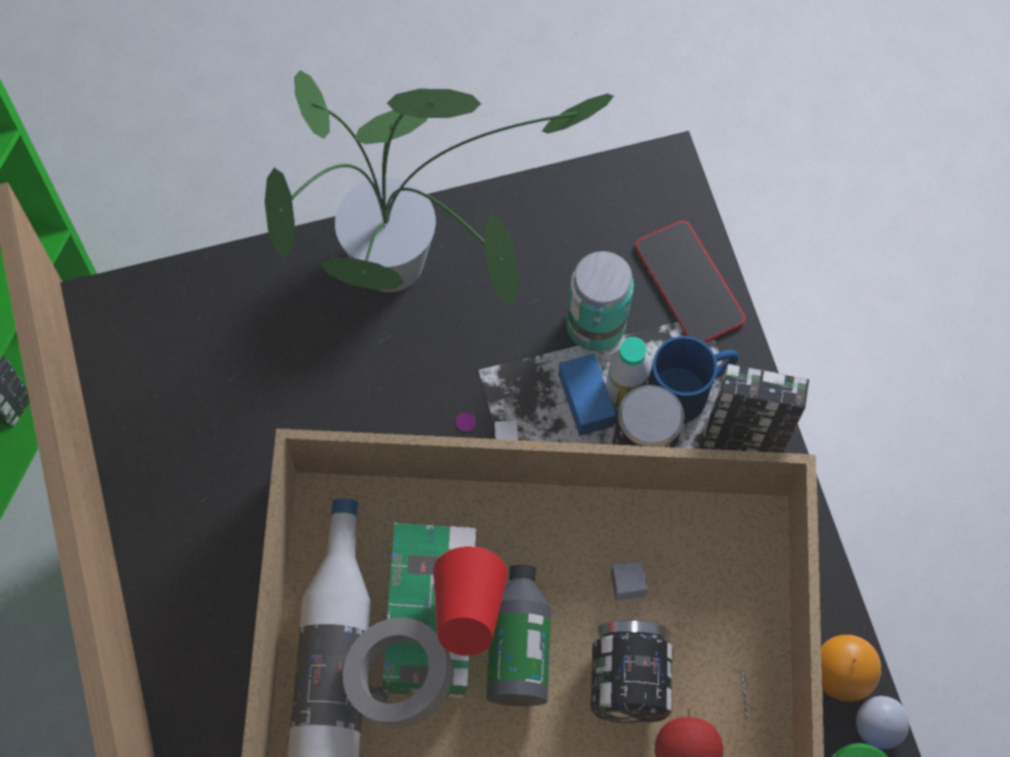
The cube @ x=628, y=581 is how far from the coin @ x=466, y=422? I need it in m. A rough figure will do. I'd say 0.3 m.
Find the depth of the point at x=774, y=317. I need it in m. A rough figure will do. The camera is 3.0 m from the point at x=774, y=317.
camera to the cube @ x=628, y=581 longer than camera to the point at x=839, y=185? No
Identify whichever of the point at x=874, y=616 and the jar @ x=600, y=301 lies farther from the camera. The point at x=874, y=616 is the more distant one.
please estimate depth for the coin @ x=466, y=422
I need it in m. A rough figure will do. Approximately 2.0 m.
